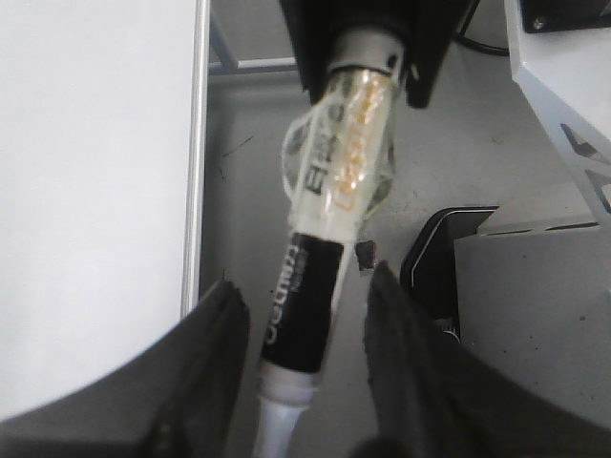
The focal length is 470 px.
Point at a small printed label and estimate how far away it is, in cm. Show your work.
Location: (300, 320)
Edges: (289, 369), (317, 239)
Size in the image = sqrt((317 - 289)^2 + (369 - 239)^2) = 133 px
Physical size ≈ 3.1 cm
Depth = focal length * physical size / size in the image = 470 * 3.1 / 133 = 11.0 cm
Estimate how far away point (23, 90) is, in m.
0.325
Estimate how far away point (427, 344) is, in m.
0.089
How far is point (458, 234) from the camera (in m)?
0.918
